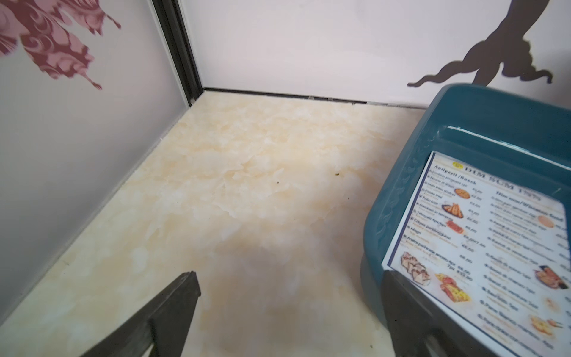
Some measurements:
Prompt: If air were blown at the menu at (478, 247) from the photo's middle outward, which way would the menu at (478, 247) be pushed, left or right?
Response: right

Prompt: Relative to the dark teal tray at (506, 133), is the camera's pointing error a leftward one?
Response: yes

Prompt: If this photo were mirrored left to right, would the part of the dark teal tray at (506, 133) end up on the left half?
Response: yes

